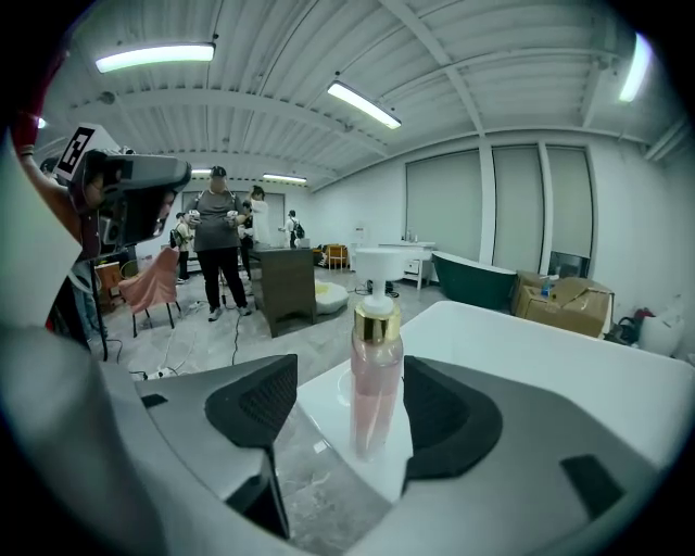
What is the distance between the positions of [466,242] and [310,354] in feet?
10.497

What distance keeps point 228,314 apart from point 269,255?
1187 millimetres

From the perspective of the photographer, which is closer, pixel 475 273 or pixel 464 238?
pixel 475 273

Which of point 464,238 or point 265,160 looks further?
point 265,160

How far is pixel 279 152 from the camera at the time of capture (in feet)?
10.913

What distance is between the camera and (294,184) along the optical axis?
5.580 m

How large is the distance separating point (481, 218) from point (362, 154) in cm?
317.4

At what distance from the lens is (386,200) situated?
3.888 m

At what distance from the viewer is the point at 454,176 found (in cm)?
260.7

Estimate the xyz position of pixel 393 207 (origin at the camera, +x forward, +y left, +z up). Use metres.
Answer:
(3.744, -1.088, 1.658)

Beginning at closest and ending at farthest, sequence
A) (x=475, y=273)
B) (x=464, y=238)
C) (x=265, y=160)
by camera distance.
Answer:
(x=475, y=273)
(x=464, y=238)
(x=265, y=160)

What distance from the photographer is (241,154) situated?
9.823ft

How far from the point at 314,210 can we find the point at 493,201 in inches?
230.66

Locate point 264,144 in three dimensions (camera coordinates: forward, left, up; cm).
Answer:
(284.7, 188.6, 293.5)

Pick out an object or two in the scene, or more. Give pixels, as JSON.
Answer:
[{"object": "bottle", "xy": [377, 375]}]

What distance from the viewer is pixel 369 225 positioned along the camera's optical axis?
14.530 ft

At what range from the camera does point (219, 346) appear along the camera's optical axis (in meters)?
1.181

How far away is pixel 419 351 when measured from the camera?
53.9 cm
